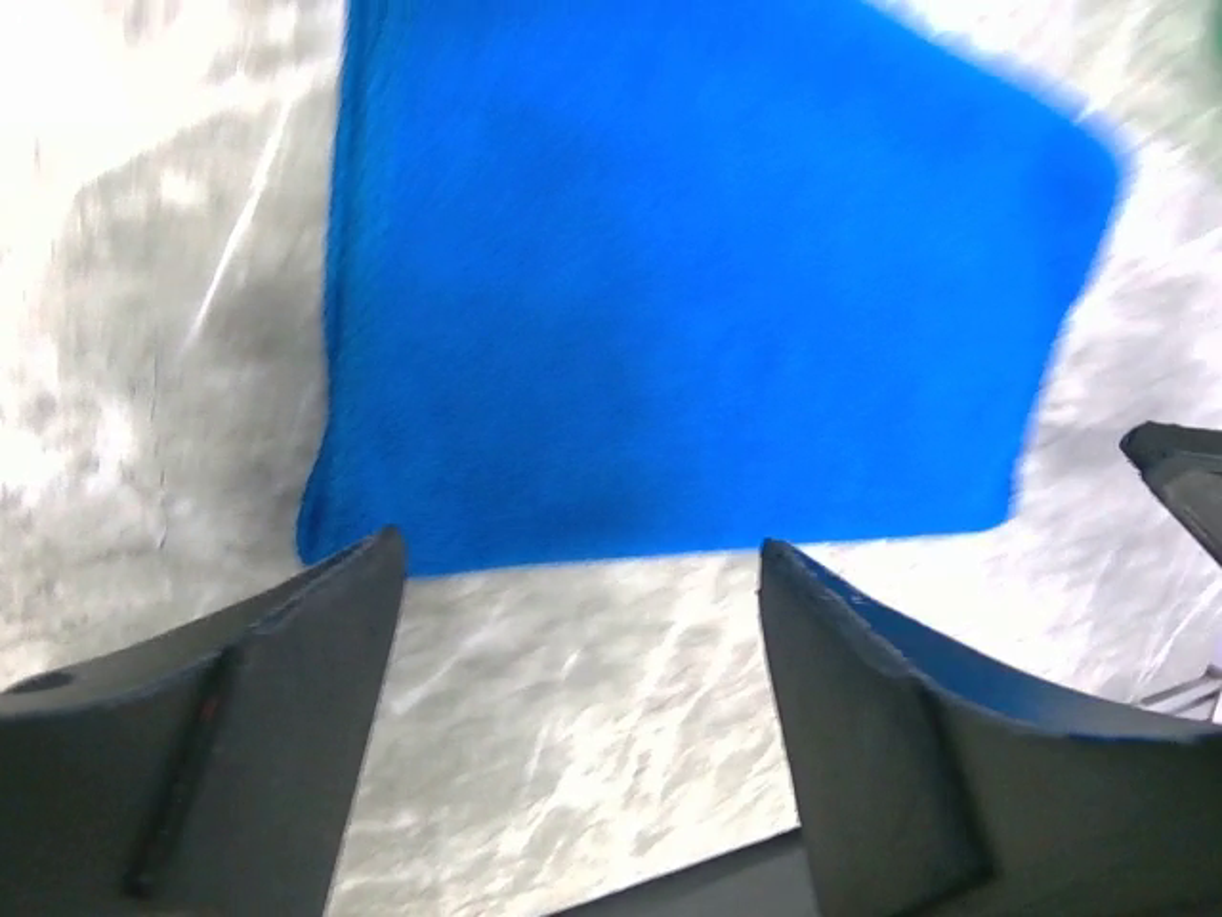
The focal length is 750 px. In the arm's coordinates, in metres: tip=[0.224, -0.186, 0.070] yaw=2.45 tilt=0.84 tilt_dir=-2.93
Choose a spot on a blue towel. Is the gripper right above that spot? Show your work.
Blue towel: pixel (676, 258)
Spot straight below the gripper: (460, 483)
Offset right in the picture ≈ 0.066 m
Offset up in the picture ≈ 0.057 m
Picture right, in the arm's axes = (cos(yaw), sin(yaw)) = (cos(2.45), sin(2.45)) = (-0.770, 0.638)
Picture up, in the arm's axes = (-sin(yaw), cos(yaw)) = (-0.638, -0.770)
Move = offset right × picture right + offset up × picture up = 0.066 × (-0.770, 0.638) + 0.057 × (-0.638, -0.770) = (-0.087, -0.002) m
Target = tip + move = (0.224, -0.186) + (-0.087, -0.002) = (0.137, -0.188) m
Length of the move = √((-0.087)² + (-0.002)²) = 0.087 m
Lined up (within 0.02 m)? 0.087 ≥ 0.02, so no
